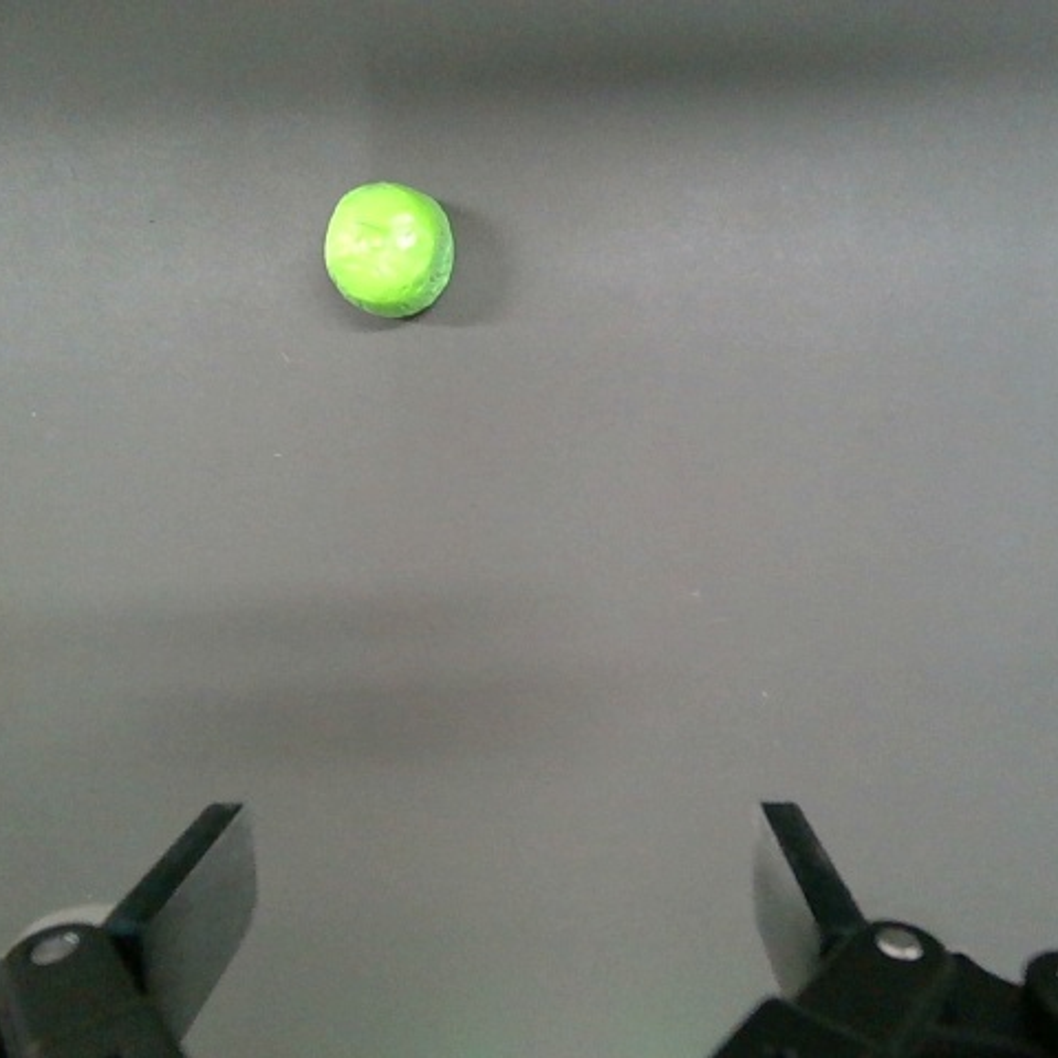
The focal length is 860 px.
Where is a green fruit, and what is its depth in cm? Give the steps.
Position in the image: (389, 252)
Opposite edges: (389, 184), (389, 316)
Apparent size = 316 − 184 = 132 px
True size ≈ 7.2 cm
Depth = focal length × true size ÷ apparent size = 860 × 7.2 ÷ 132 = 46.9 cm
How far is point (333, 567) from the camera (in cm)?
57.2
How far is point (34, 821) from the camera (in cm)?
61.4
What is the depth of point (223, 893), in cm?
13.8
